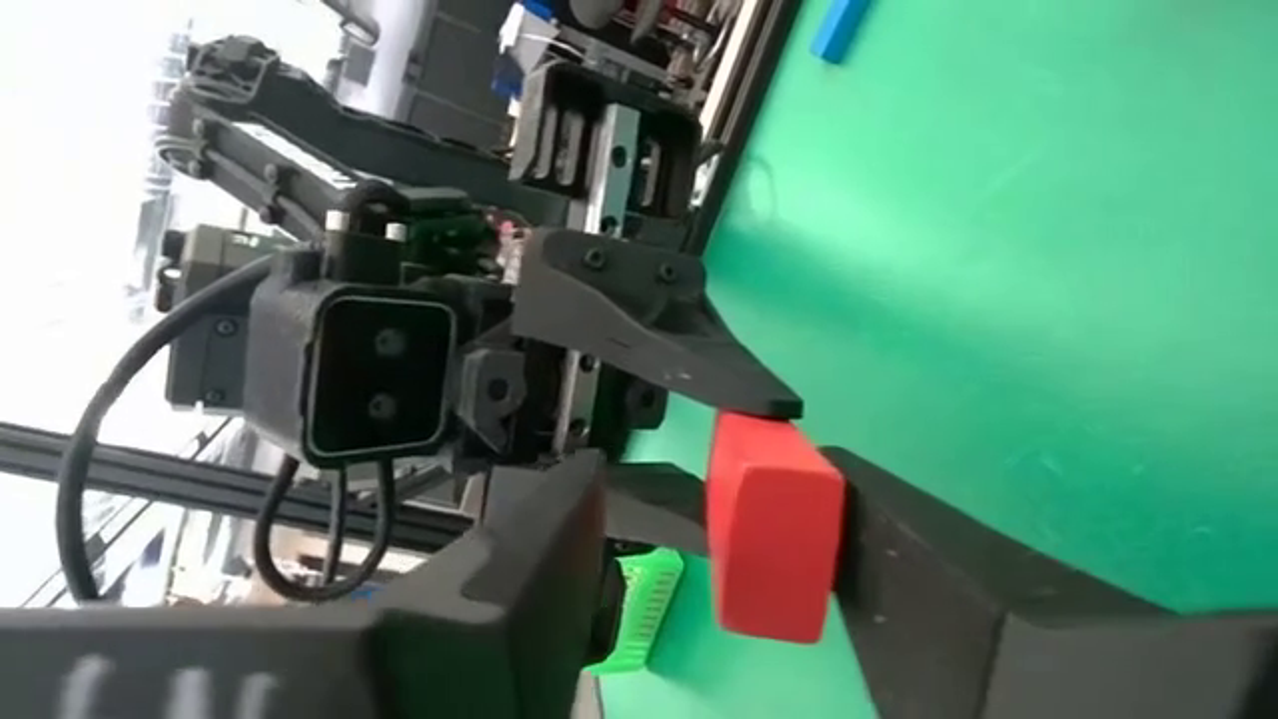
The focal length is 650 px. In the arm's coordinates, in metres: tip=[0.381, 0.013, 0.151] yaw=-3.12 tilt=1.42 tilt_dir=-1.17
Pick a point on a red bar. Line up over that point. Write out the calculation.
Red bar: pixel (769, 524)
Where the gripper would land: (721, 477)
Error right in the image: about 0.013 m
Error up in the image: about -0.016 m
Image right, in the arm's axes = (cos(yaw), sin(yaw)) = (cos(-3.12), sin(-3.12)) = (-1.000, -0.022)
Image up, in the arm's axes = (-sin(yaw), cos(yaw)) = (0.022, -1.000)
Move = error right * image right + error up * image up = 0.013 * (-1.000, -0.022) + (-0.016) * (0.022, -1.000) = (-0.013, 0.016) m
Target = tip + move = (0.381, 0.013) + (-0.013, 0.016) = (0.368, 0.029) m
Distance to move = sqrt((-0.013)^2 + 0.016^2) = 0.021 m
Lined up already (within 0.02 m)? 0.021 >= 0.02, so no
